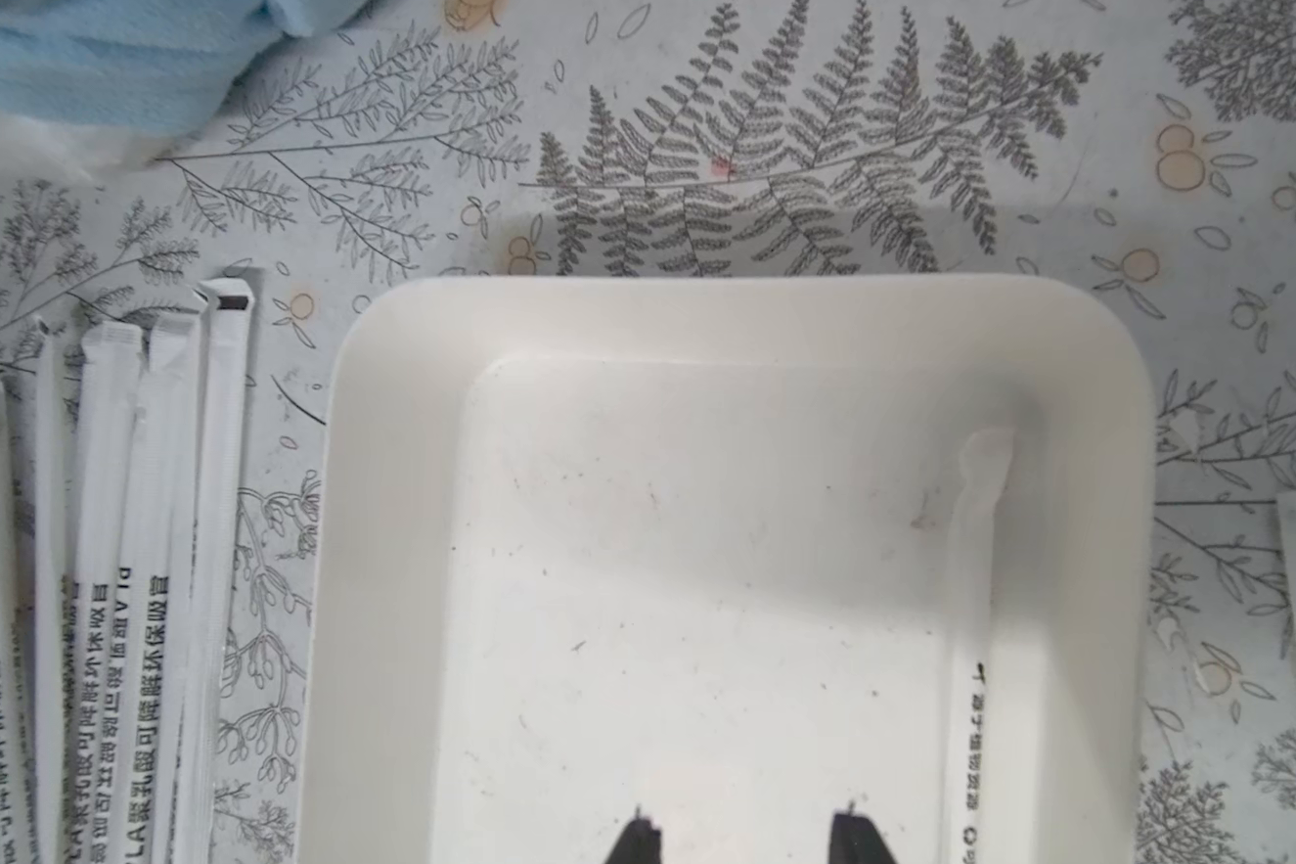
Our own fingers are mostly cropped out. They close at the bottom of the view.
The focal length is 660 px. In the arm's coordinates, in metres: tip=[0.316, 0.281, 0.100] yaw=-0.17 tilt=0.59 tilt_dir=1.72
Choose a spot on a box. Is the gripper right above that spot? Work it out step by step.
Box: pixel (697, 616)
Where the gripper would land: (811, 716)
Gap right in the image ≈ -0.030 m
Gap up in the image ≈ 0.023 m
Image right, in the arm's axes = (cos(yaw), sin(yaw)) = (cos(-0.17), sin(-0.17)) = (0.986, -0.169)
Image up, in the arm's axes = (-sin(yaw), cos(yaw)) = (0.169, 0.986)
Move = gap right × image right + gap up × image up = -0.030 × (0.986, -0.169) + 0.023 × (0.169, 0.986) = (-0.026, 0.028) m
Goal = tip + move = (0.316, 0.281) + (-0.026, 0.028) = (0.290, 0.309) m
Distance to move = √((-0.026)² + 0.028²) = 0.038 m
Lined up (within 0.02 m)? 0.038 ≥ 0.02, so no
